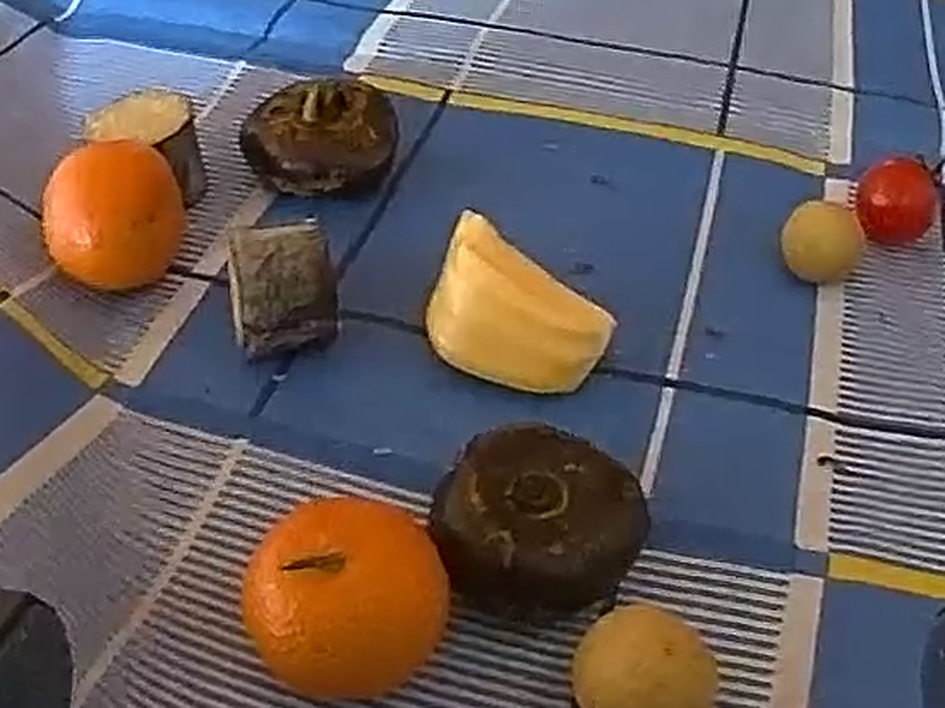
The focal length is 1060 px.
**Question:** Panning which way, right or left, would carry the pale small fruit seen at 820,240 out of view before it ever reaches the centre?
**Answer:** left

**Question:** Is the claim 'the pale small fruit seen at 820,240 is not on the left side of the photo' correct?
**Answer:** yes

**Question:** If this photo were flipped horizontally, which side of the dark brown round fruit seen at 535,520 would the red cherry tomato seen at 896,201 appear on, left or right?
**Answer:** left

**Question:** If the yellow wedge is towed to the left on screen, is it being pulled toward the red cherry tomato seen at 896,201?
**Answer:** no

